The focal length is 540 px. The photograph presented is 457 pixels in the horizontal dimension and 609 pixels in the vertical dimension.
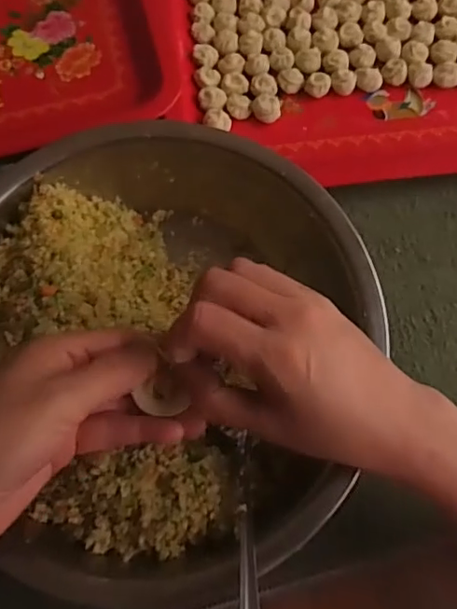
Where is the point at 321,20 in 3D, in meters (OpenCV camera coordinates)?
(0.086, -0.264, 0.471)

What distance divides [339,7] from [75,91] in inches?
10.02

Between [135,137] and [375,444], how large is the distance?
0.798 ft

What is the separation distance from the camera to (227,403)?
0.27m

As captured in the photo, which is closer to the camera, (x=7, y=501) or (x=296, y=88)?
(x=7, y=501)

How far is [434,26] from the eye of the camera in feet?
1.53

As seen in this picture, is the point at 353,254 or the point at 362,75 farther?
the point at 362,75

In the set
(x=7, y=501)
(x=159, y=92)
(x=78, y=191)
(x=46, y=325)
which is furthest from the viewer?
(x=159, y=92)

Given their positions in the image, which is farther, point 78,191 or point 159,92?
point 159,92

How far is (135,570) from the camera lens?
1.056ft

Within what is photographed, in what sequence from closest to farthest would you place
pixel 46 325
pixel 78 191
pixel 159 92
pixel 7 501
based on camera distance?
pixel 7 501
pixel 46 325
pixel 78 191
pixel 159 92

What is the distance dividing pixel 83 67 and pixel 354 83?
0.24m

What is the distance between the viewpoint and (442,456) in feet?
0.89

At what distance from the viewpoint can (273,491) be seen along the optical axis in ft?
1.10

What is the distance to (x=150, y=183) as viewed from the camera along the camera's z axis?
15.75 inches

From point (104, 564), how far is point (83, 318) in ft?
0.44

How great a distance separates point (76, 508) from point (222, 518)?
0.269ft

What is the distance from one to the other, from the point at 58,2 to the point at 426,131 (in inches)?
14.36

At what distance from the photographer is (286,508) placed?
333 millimetres

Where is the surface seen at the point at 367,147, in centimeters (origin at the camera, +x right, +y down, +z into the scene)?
(11.7, -13.3, 44.5)

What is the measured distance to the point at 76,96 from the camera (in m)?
0.45

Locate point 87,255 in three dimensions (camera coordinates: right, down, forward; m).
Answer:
(-0.097, -0.035, 0.367)

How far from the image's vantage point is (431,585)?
0.38 metres
